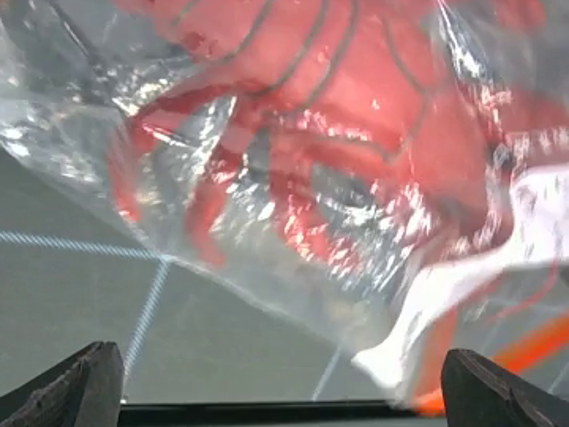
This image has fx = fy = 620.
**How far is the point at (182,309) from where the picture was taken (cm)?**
The z-distance from the camera to the point at (182,309) is 24.5 cm.

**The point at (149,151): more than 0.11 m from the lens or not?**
yes

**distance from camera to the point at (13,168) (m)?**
Looking through the camera, the point at (13,168) is about 0.190 m away.

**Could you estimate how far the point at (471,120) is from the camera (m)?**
Looking through the camera, the point at (471,120) is about 0.232 m away.

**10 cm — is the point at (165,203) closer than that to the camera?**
no

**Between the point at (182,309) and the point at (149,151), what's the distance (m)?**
Going straight from the point at (182,309) to the point at (149,151) covers 0.071 m.

